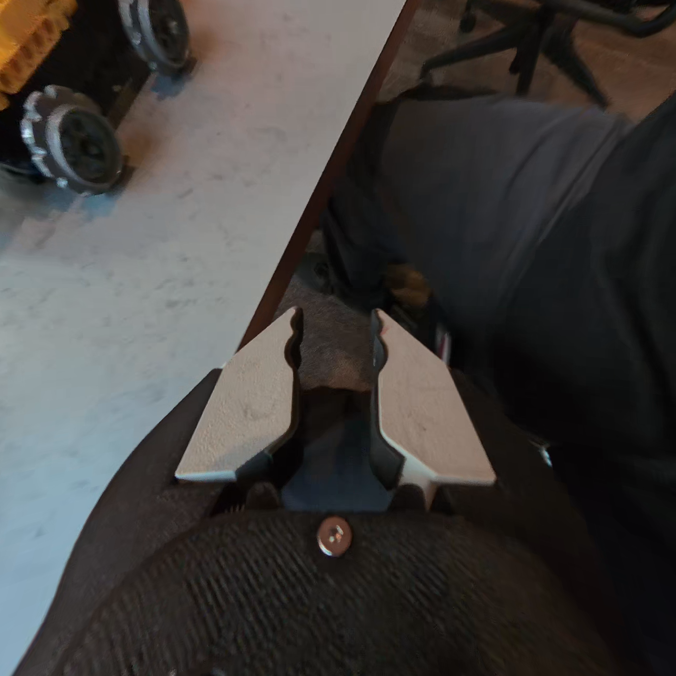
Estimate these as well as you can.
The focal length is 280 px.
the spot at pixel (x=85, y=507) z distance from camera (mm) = 115
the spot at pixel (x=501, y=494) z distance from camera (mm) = 60
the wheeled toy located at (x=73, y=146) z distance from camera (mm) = 122
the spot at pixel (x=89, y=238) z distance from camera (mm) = 140
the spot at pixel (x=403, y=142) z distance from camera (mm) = 286
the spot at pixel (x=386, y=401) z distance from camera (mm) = 82
